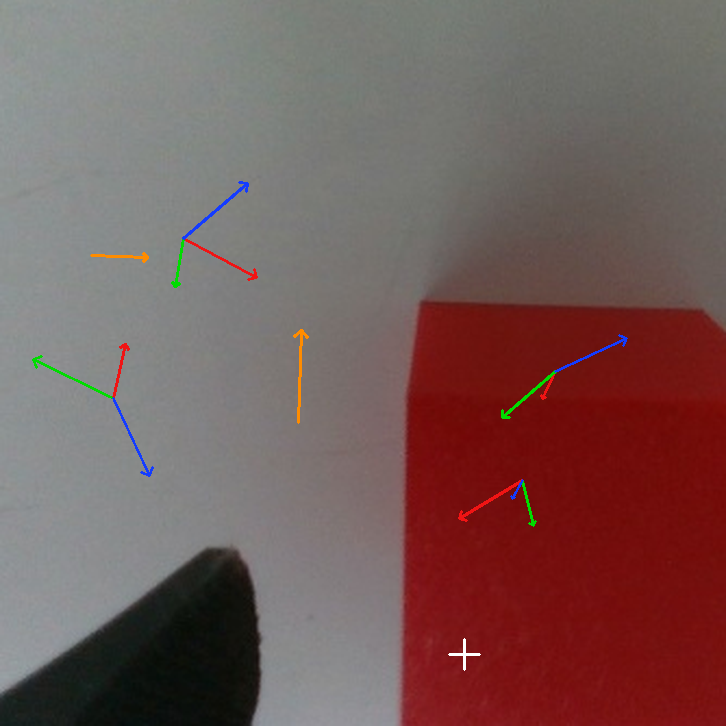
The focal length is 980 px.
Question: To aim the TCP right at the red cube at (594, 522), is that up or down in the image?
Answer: Up

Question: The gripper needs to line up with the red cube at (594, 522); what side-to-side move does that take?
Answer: Right: 5 mm

